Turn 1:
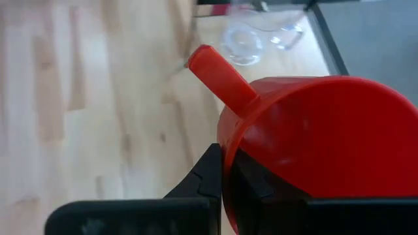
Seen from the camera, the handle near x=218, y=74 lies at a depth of 0.09 m.
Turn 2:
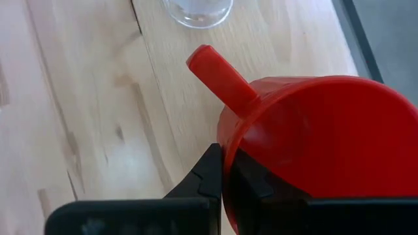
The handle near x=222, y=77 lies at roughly 0.09 m from the camera.
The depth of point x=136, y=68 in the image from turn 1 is 0.44 m.
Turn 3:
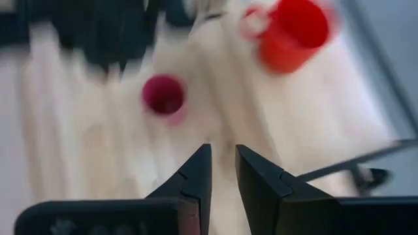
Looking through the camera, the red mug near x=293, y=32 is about 0.33 m away.
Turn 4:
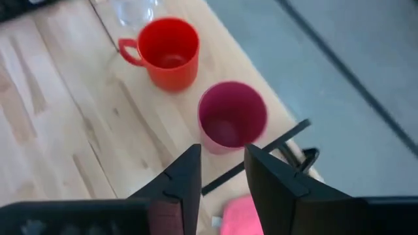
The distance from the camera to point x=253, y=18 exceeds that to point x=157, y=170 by 1.19 m.
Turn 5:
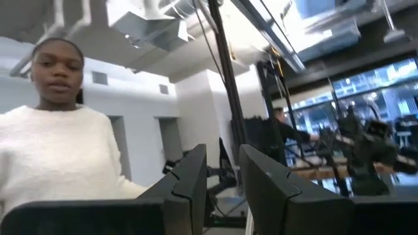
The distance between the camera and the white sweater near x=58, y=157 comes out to 0.64 m.
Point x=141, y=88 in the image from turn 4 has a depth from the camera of 0.52 m.
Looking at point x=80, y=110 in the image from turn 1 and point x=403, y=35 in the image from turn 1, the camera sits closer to point x=80, y=110 in the image from turn 1.
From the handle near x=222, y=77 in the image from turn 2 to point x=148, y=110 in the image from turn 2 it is 0.26 m.
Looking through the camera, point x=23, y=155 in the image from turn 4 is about 0.46 m away.
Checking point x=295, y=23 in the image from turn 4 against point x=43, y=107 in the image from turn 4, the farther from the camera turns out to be point x=295, y=23 in the image from turn 4.
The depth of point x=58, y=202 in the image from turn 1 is 0.35 m.
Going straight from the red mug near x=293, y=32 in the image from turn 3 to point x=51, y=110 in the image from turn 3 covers 0.51 m.
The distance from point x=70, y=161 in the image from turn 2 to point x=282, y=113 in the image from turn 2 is 0.30 m.
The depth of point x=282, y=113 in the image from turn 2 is 0.16 m.
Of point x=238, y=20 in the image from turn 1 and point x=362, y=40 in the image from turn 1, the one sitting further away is point x=362, y=40 in the image from turn 1.
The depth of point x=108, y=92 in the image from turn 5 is 3.91 m.
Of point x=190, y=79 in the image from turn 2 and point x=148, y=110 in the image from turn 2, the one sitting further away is point x=148, y=110 in the image from turn 2.
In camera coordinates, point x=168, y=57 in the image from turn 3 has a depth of 0.51 m.
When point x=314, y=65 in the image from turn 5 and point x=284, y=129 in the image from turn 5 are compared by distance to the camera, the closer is point x=284, y=129 in the image from turn 5.
